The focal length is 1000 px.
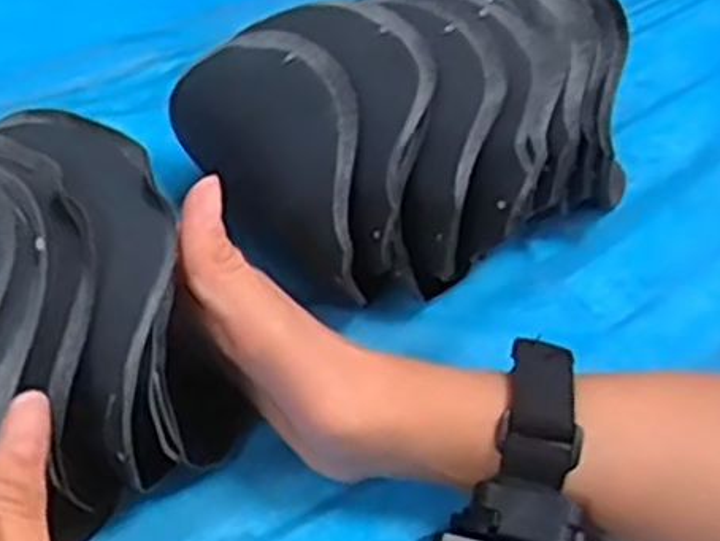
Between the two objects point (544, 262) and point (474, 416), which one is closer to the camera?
point (474, 416)

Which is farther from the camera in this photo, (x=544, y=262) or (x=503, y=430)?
(x=544, y=262)

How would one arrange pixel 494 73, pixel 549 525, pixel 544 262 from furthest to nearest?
pixel 544 262
pixel 494 73
pixel 549 525

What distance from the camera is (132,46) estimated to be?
0.628m

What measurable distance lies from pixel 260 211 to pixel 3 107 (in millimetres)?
211

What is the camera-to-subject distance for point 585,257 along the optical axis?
0.504 meters

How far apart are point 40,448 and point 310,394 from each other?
86mm

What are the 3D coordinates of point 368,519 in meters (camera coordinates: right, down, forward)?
(0.003, 0.091, 0.375)

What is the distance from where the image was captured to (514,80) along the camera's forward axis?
0.426 m

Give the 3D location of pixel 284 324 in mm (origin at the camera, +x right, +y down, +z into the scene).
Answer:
(-25, 17, 326)

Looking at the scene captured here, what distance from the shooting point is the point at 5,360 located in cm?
29.2

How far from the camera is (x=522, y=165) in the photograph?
414 millimetres

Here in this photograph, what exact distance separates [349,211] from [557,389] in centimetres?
11.4

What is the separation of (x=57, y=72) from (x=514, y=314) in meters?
0.327

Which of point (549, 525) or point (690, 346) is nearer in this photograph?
point (549, 525)

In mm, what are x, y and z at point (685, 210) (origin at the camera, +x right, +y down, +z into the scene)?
(177, -33, 542)

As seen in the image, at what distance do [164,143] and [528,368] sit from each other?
0.268m

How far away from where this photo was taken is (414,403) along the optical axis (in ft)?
1.119

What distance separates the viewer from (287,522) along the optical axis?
371 mm

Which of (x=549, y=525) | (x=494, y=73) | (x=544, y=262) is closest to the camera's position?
(x=549, y=525)

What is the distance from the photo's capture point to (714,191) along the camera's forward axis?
1.822 ft

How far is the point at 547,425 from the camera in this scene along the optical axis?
332 mm

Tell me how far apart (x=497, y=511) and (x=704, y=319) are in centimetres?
19.9
